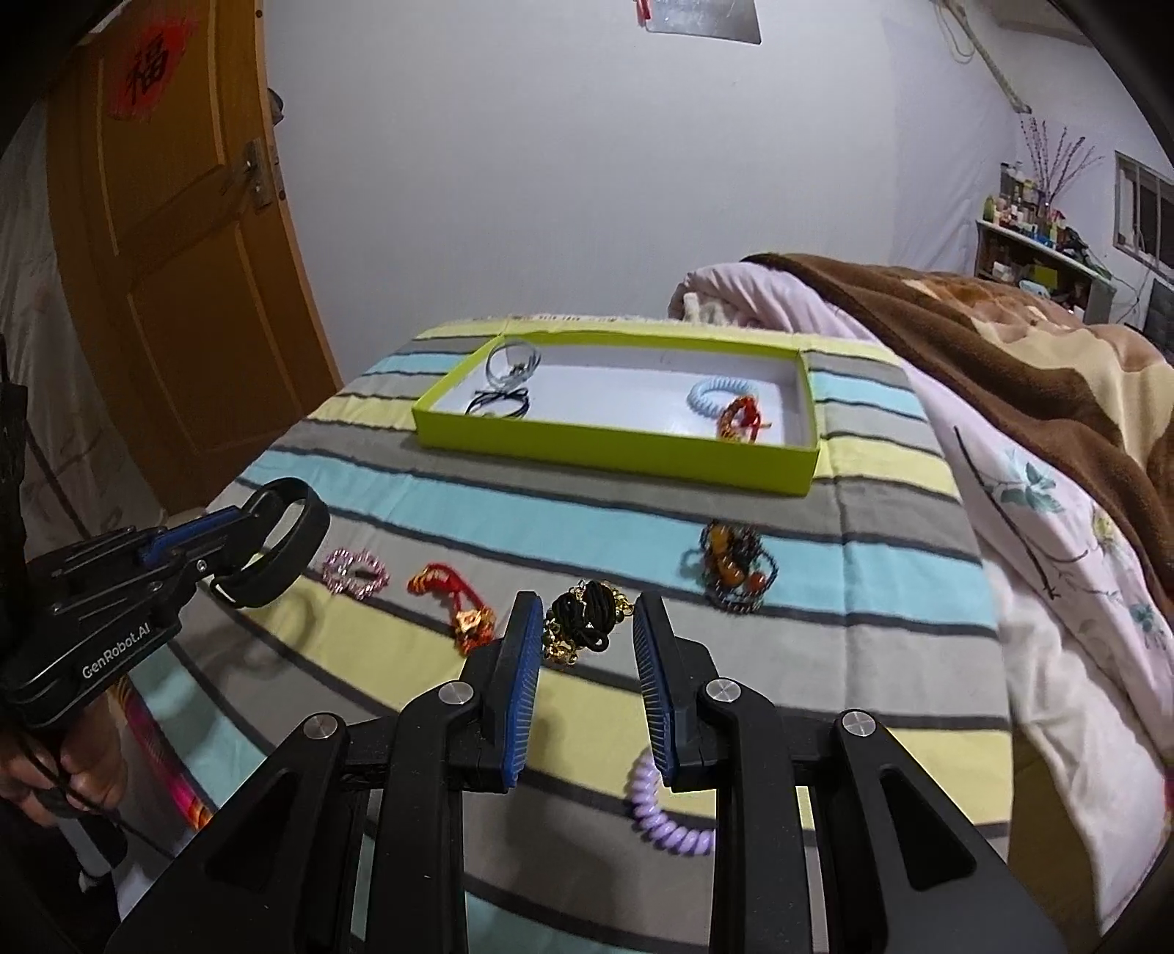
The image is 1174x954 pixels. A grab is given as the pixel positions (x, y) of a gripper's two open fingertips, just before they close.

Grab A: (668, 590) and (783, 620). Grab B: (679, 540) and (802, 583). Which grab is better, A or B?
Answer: B

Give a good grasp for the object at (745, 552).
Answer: [[685, 549], [792, 576]]

